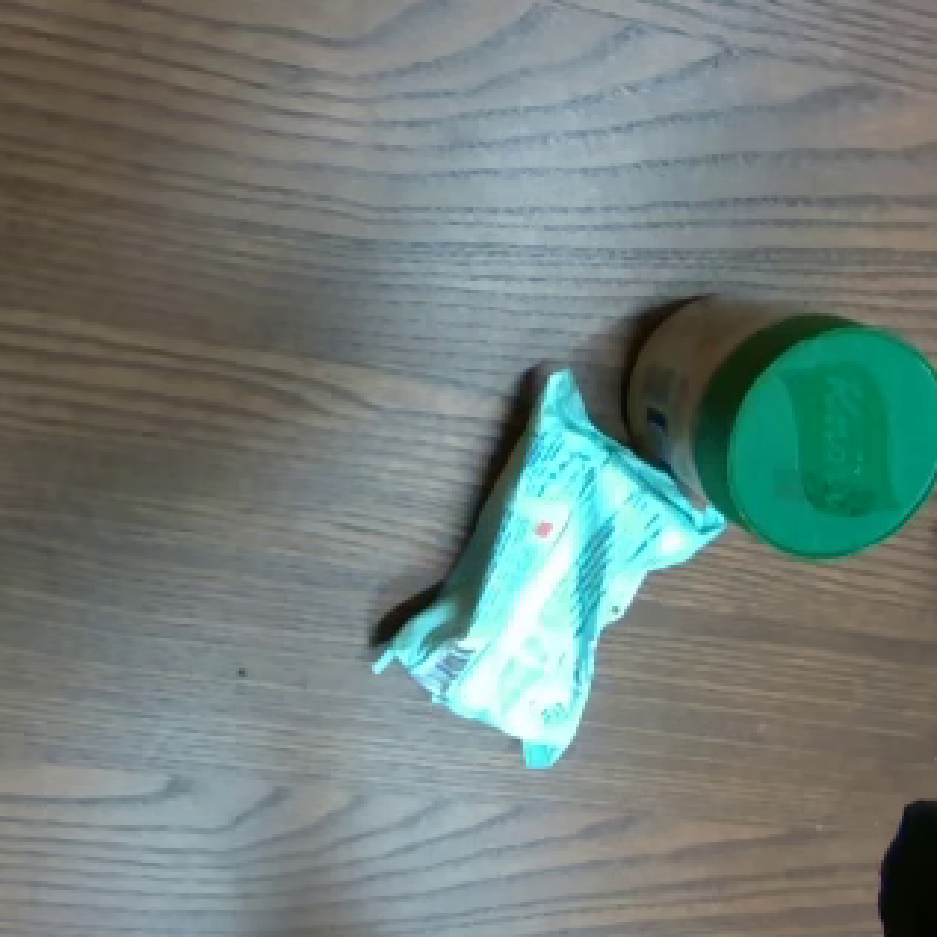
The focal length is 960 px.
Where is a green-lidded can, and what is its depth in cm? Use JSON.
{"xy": [790, 412], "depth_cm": 25.4}
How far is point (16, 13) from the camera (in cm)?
27.7
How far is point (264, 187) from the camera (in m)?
0.300
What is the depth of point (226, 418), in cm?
32.0
